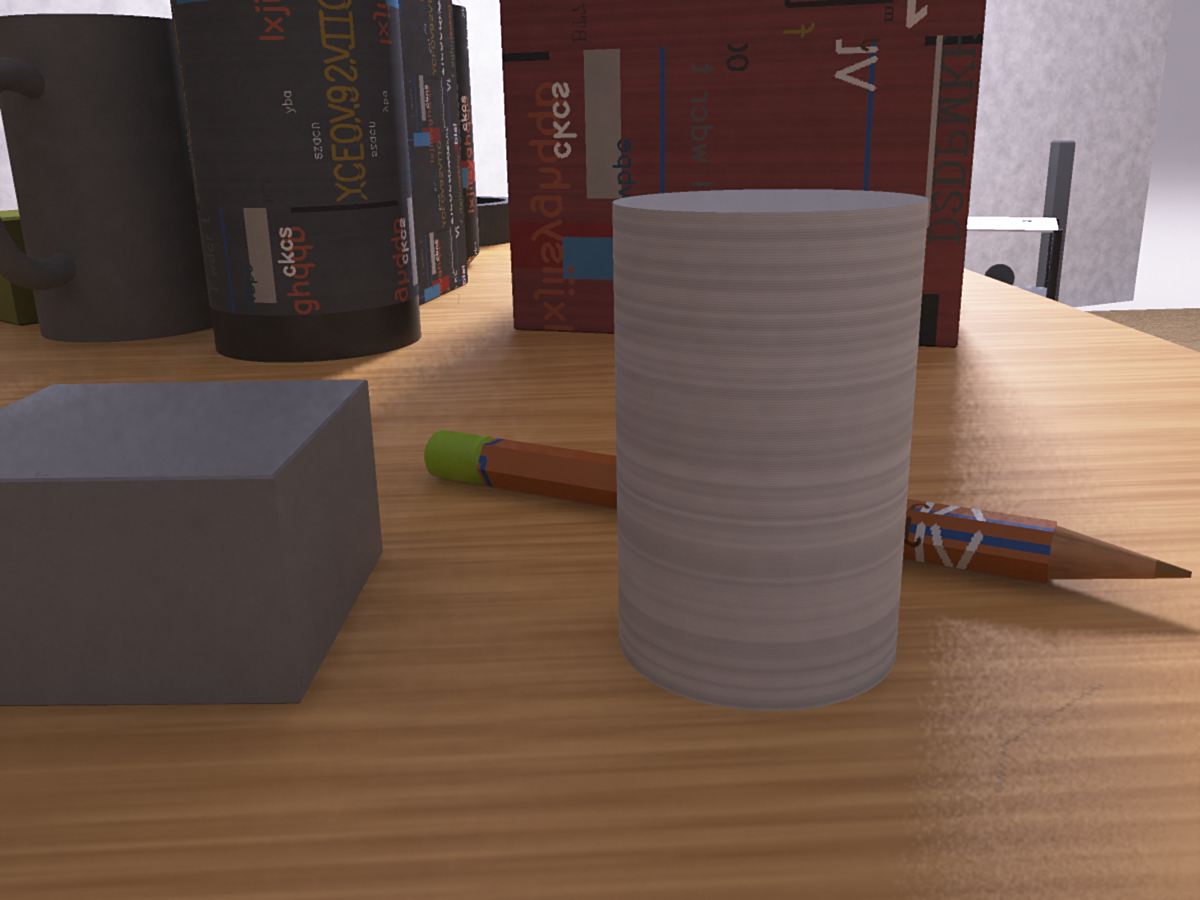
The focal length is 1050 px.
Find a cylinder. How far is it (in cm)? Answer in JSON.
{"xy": [764, 438], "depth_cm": 12.1}
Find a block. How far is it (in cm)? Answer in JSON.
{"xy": [181, 539], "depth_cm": 12.8}
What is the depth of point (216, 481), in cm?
12.6
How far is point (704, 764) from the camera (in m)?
0.121
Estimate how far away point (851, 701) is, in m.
0.133
